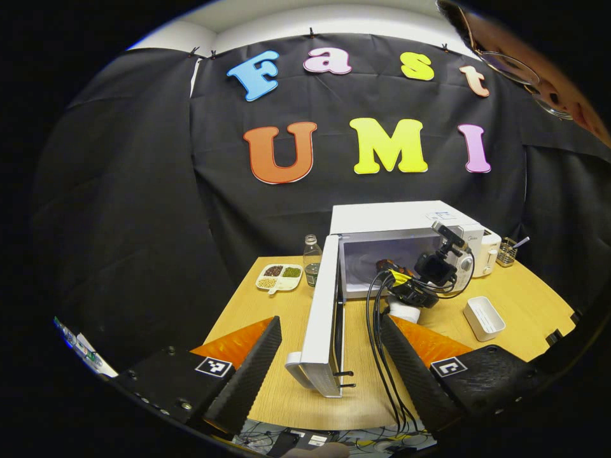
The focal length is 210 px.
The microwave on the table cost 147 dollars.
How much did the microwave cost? 147 dollars
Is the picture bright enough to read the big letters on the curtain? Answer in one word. Yes
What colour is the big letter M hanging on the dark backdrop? The letter M is yellow.
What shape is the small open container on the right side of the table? It is rectangular with rounded corners.
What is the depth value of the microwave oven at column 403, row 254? 60.8 cm.
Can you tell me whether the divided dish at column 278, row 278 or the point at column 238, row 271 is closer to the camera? The divided dish at column 278, row 278.
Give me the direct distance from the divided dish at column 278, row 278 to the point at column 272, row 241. 25.4 cm.
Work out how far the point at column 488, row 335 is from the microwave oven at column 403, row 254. 40.9 cm.
